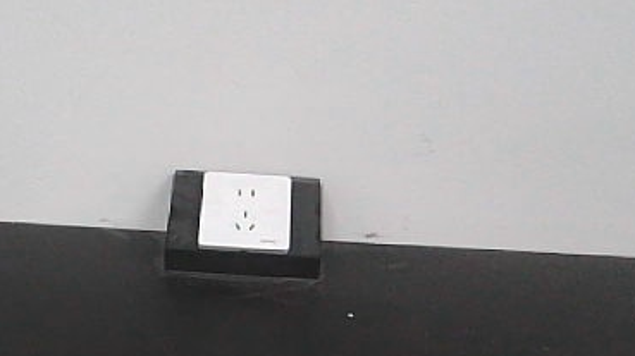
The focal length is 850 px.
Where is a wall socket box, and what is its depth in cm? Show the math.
Location: (236, 222)
Opposite edges: (168, 220), (318, 228)
Apparent span = √((318 - 168)² + (228 - 220)²) = 150 px
True span ≈ 14.3 cm
Depth = focal length × true span / apparent span = 850 × 14.3 / 150 = 81.0 cm
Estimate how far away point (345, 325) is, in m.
0.727
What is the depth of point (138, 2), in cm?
77.0
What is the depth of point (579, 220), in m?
0.858
